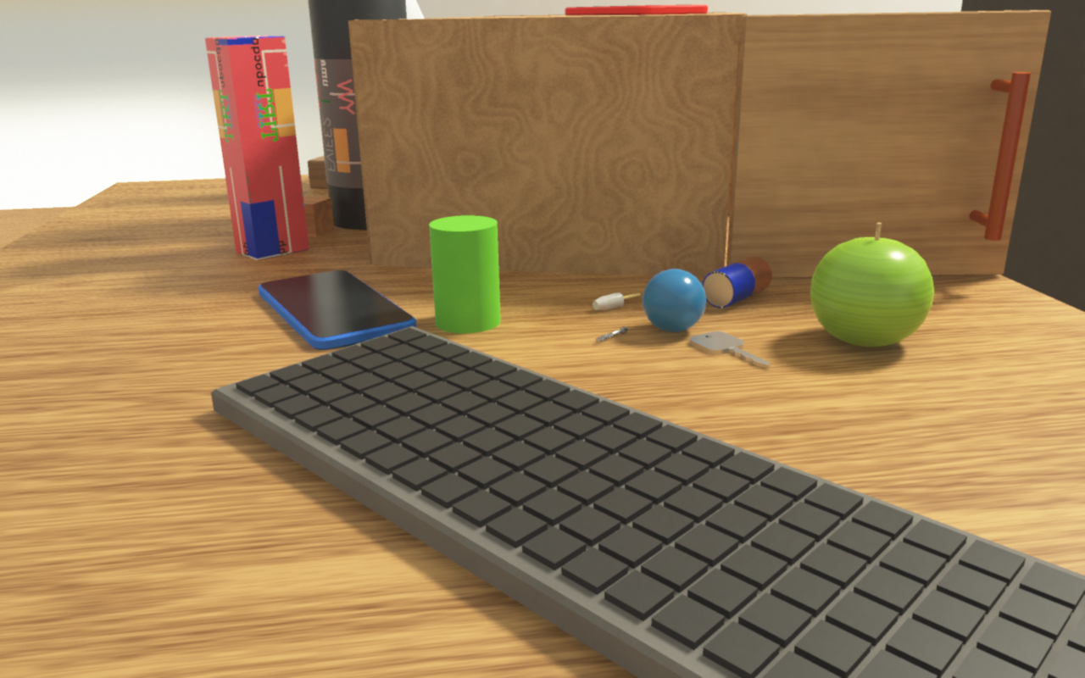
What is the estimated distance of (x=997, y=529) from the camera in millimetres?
337

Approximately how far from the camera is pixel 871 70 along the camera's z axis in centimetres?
59.3

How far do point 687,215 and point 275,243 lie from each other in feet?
1.134

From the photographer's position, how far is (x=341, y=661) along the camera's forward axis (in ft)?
0.897

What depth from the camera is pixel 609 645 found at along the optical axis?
26.8 cm

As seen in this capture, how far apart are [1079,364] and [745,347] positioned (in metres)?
0.185

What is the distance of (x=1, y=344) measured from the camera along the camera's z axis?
54.5 cm

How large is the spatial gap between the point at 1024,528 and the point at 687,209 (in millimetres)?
359

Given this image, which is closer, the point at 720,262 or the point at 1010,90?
the point at 1010,90

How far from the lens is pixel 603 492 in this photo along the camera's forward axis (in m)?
0.336

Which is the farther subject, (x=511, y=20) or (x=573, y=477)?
(x=511, y=20)

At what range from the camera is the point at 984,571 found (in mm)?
285

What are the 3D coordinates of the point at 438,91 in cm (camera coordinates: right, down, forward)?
(-7.8, -18.5, 64.3)

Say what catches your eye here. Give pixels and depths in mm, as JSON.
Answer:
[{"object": "box", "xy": [258, 144], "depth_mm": 698}, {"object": "plug", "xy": [613, 301], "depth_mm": 586}]

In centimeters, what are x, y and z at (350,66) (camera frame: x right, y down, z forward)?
(-17.1, -24.3, 76.7)

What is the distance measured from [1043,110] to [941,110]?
1.783 ft

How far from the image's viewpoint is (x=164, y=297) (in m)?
0.631

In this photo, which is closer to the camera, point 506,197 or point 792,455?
point 792,455
